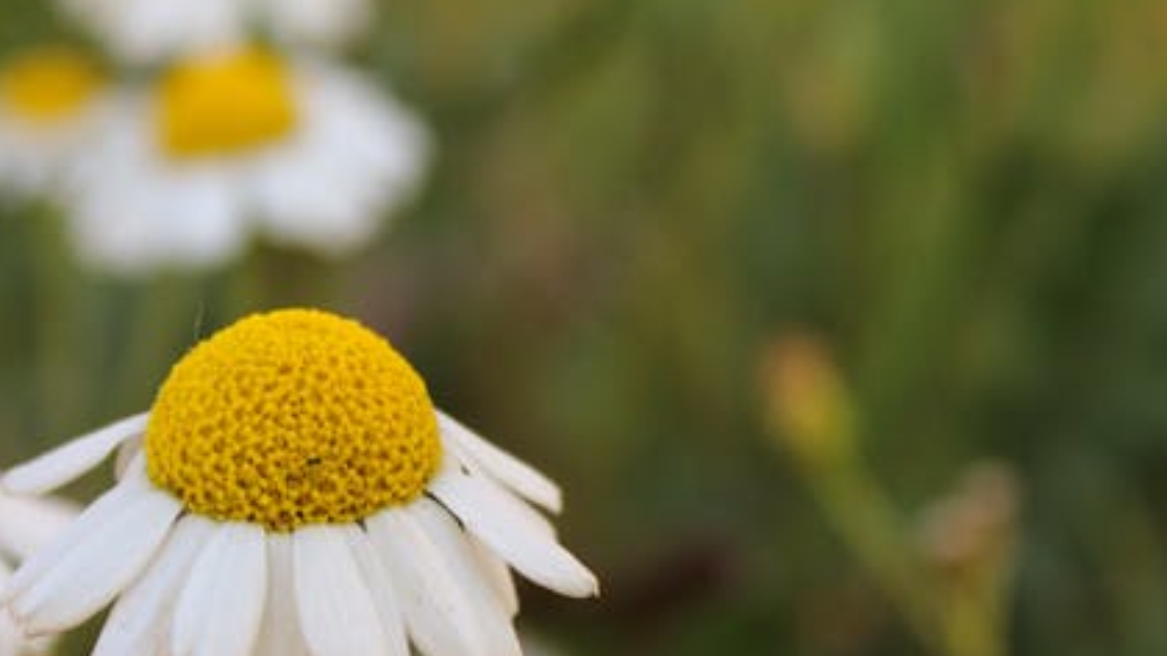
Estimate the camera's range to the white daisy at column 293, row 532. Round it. 0.20 m
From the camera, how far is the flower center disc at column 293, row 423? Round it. 0.20 m
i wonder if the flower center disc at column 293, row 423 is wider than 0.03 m no
